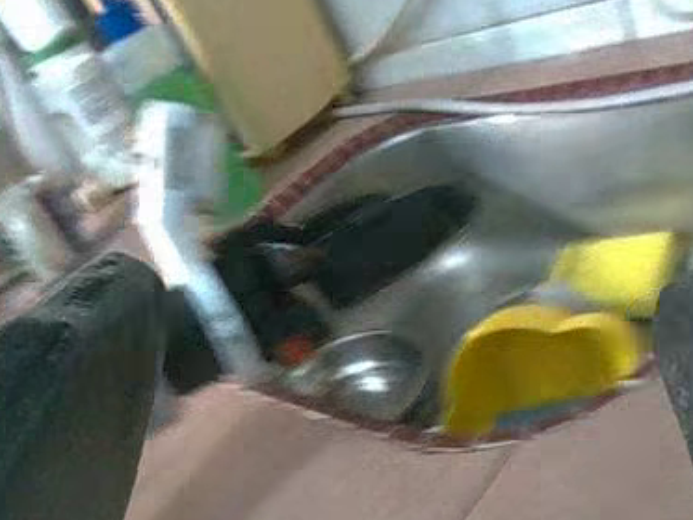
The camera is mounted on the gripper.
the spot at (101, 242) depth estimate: 798mm.
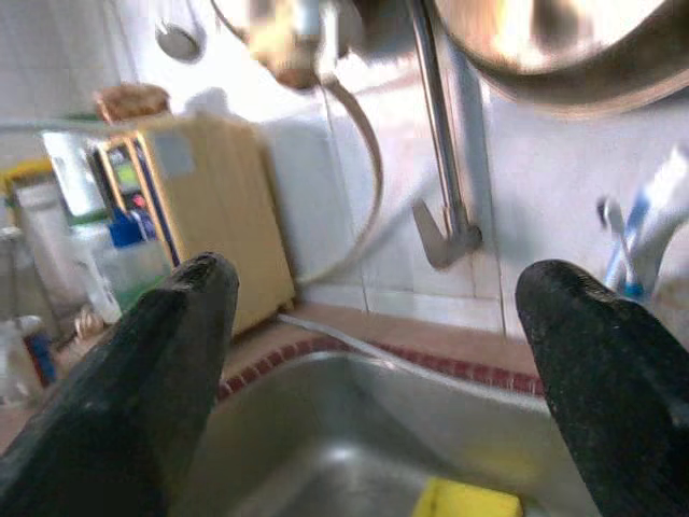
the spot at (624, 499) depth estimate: 66mm.
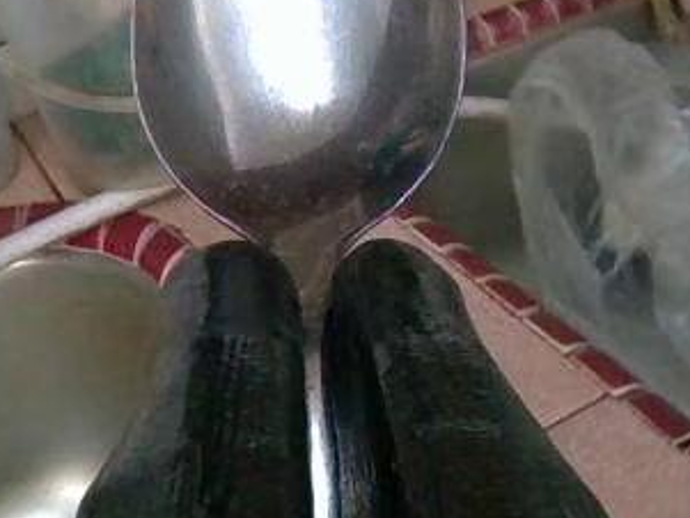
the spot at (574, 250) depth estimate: 426mm.
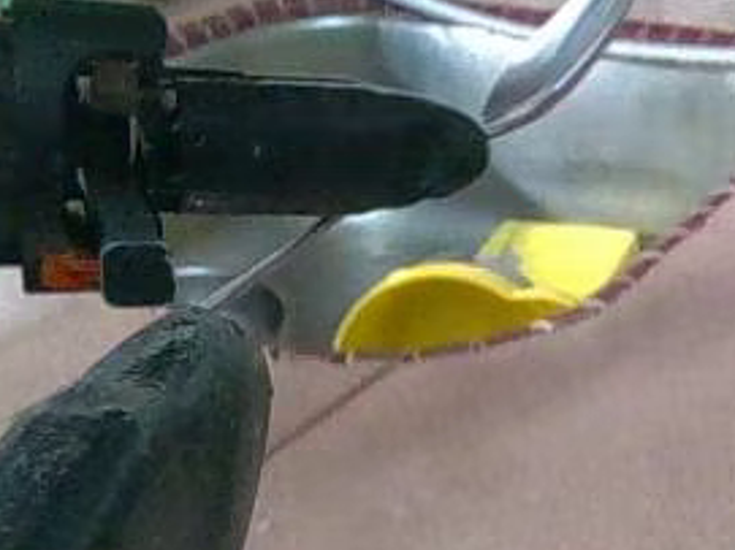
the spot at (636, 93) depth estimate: 590mm.
